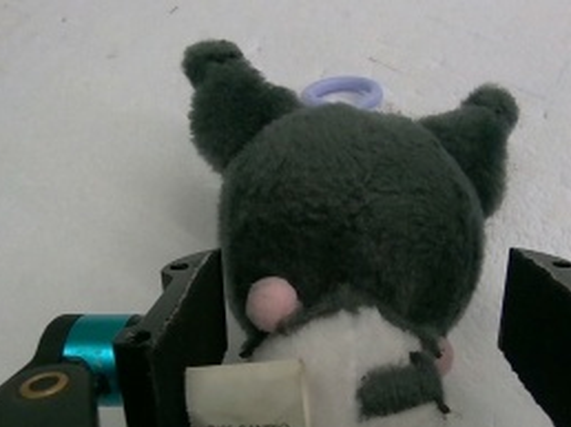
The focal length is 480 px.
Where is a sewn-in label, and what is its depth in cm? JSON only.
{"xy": [246, 397], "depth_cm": 6.0}
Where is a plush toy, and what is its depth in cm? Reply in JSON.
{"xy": [361, 195], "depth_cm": 7.4}
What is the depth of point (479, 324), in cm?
13.4
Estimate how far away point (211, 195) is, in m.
0.153
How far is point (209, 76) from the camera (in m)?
0.103
